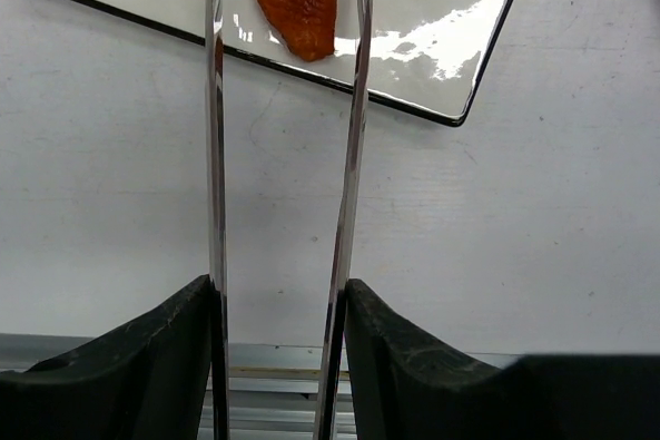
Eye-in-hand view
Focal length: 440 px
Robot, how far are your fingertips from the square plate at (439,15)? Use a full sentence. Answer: The distance separating the square plate at (439,15) from the fingertips is 135mm.
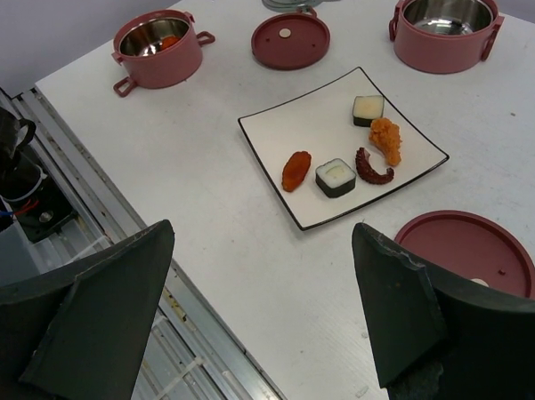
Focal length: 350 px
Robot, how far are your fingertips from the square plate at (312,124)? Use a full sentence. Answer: The distance separating the square plate at (312,124) from the fingertips is 393mm.
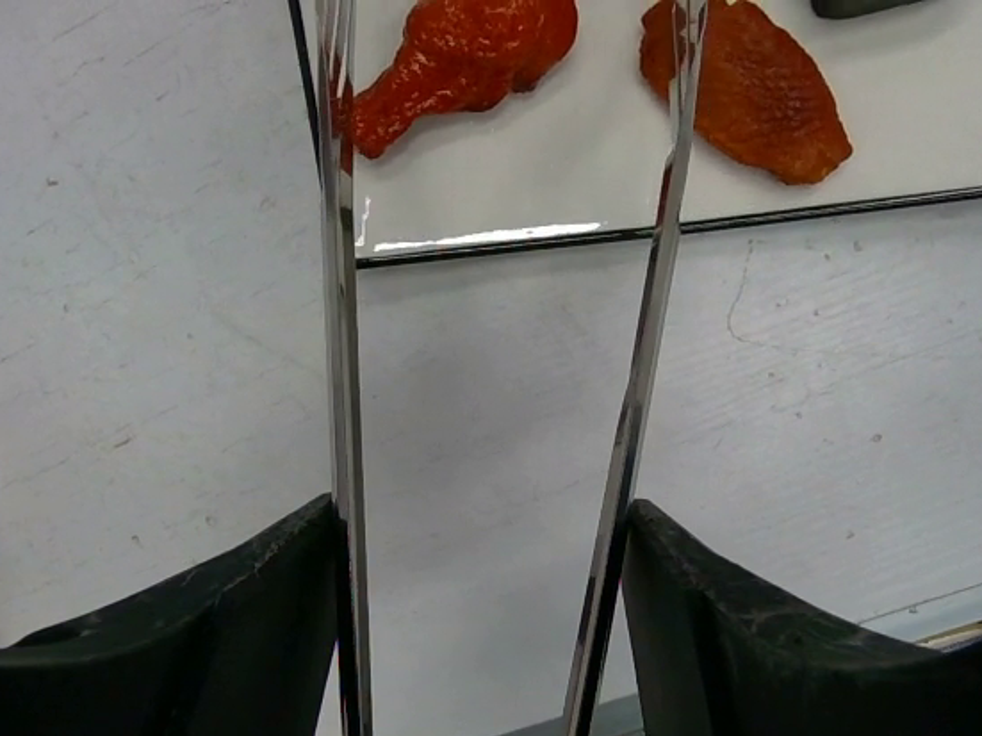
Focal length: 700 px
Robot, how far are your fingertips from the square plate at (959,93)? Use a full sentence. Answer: The distance separating the square plate at (959,93) from the fingertips is 179mm.
